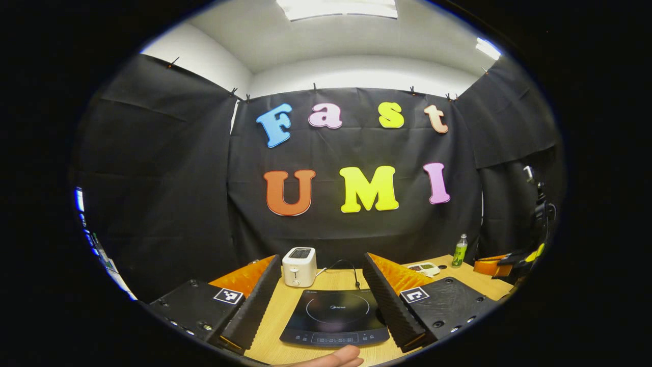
Q1. Give me the depth of the toaster near (x=299, y=266). Use cm. Tell me briefly.
A1. Depth: 56.4 centimeters.

Q2. Tell me how far into the scene the surface at (x=418, y=78) sits, measured from the camera. Use cm. Tell me briefly.
A2. 119.1 centimeters or so.

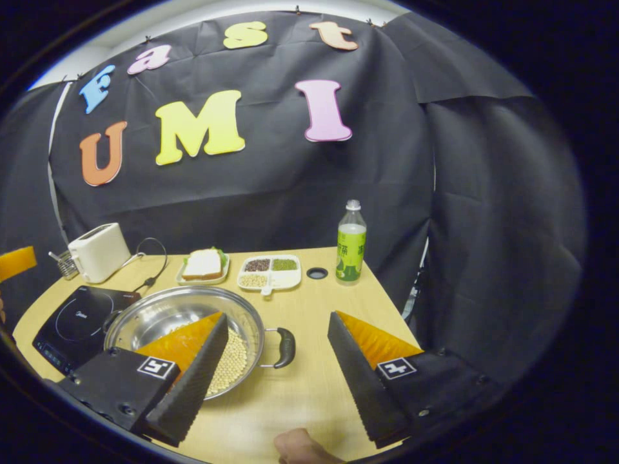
Q3. Give me the depth of the surface at (x=131, y=318). Use cm. Tell me briefly.
A3. Depth: 23.6 centimeters.

Q4. Tell me how far into the scene the pot near (x=166, y=316) sits, measured from the camera. Use cm. Tell me briefly.
A4. 28.5 centimeters or so.

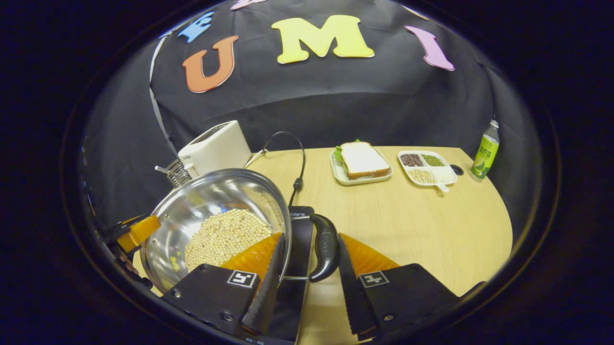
Q5. Give me the depth of the black induction cooktop near (x=300, y=239). Use cm. Tell me briefly.
A5. Depth: 19.7 centimeters.

Q6. Tell me how far into the scene the divided grain tray near (x=424, y=168) sits, measured from the camera. Use cm. Tell me briefly.
A6. 32.7 centimeters or so.

